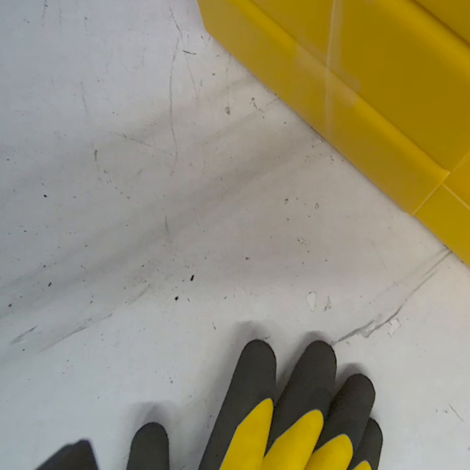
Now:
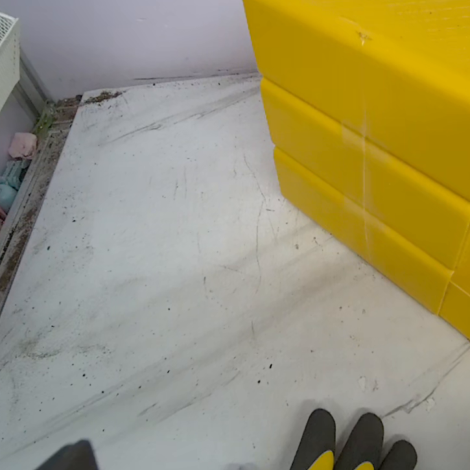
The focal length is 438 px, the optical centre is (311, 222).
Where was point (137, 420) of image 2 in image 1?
[9, 349]
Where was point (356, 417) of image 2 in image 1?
[303, 347]
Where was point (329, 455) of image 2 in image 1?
[267, 404]
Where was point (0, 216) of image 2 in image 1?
out of view
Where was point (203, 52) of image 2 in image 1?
out of view
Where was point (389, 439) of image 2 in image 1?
[342, 371]
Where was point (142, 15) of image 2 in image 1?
out of view
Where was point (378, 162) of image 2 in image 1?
out of view
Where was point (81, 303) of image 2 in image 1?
out of view
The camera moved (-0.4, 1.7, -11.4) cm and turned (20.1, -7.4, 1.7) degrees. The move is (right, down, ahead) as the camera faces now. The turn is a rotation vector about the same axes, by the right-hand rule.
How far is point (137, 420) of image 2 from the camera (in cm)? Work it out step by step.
In image 1: (9, 349)
Lens distortion: small, but non-square pixels can throw off triangulation
Estimated depth ≈ 36.3 cm
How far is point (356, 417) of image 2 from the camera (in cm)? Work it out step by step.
In image 1: (303, 347)
Lens distortion: small, but non-square pixels can throw off triangulation
Estimated depth ≈ 35.0 cm
